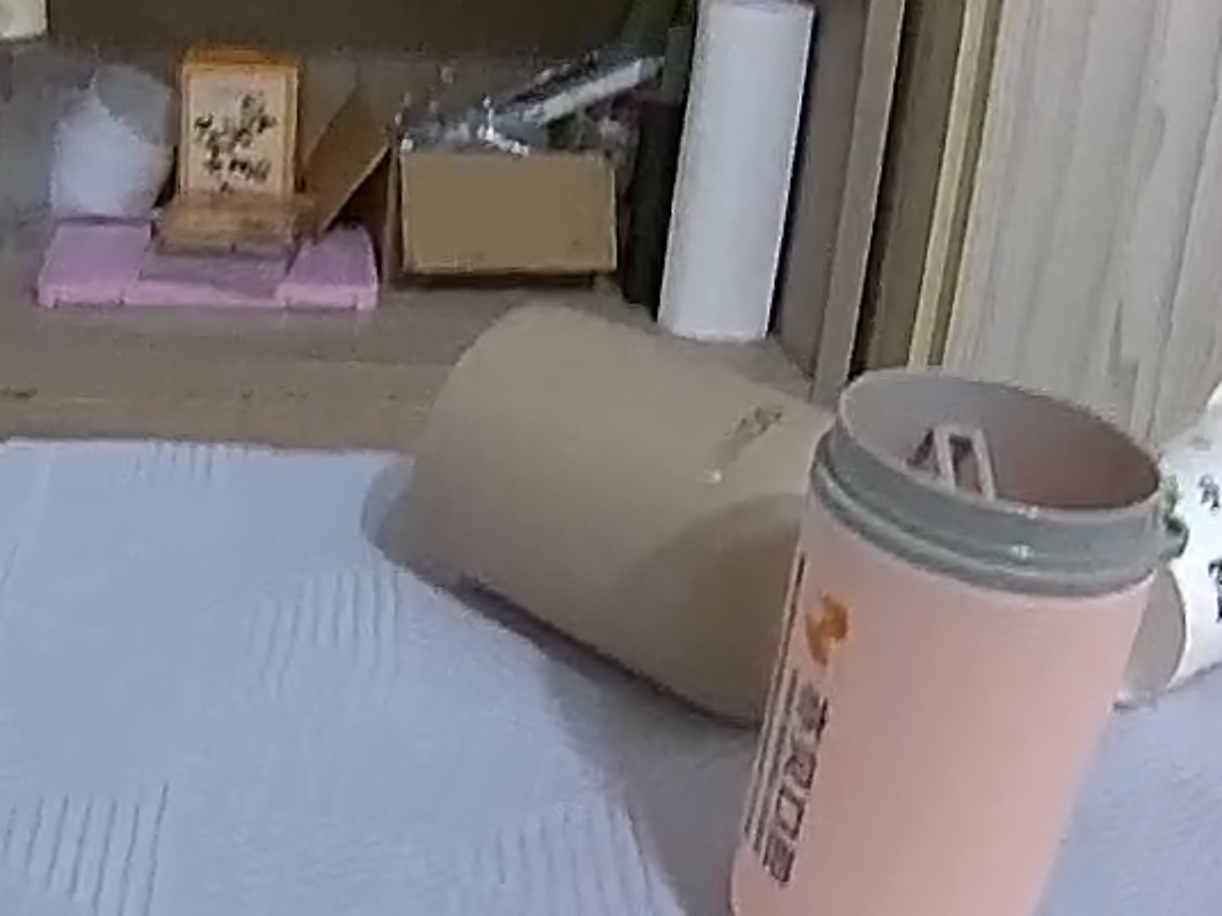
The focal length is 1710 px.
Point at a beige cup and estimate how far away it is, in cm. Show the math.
Location: (608, 478)
Opposite edges: (560, 630), (700, 347)
Apparent span = sqrt((700 - 560)^2 + (630 - 347)^2) = 316 px
Real span ≈ 7.4 cm
Depth = focal length * real span / apparent span = 1710 * 7.4 / 316 = 40.0 cm
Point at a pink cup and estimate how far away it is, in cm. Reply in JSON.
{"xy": [962, 613], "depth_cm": 25.5}
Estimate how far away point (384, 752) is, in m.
0.377
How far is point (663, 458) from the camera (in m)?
0.373
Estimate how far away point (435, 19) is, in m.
0.969
